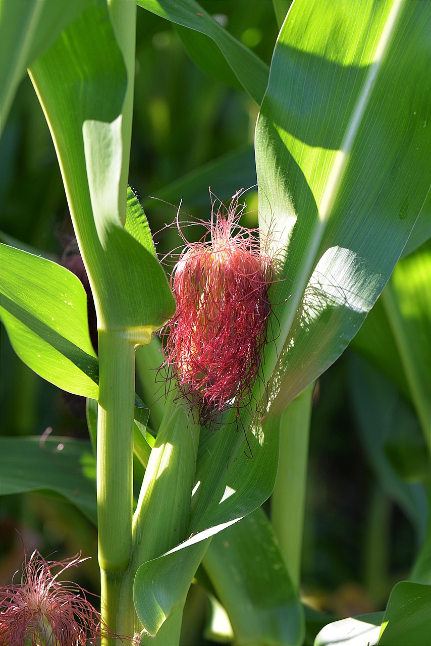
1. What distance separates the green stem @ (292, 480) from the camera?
68.0 cm
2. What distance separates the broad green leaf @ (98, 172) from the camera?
47.9 cm
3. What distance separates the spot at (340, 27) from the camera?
55.5 cm
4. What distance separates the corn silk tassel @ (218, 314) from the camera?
55.0 cm
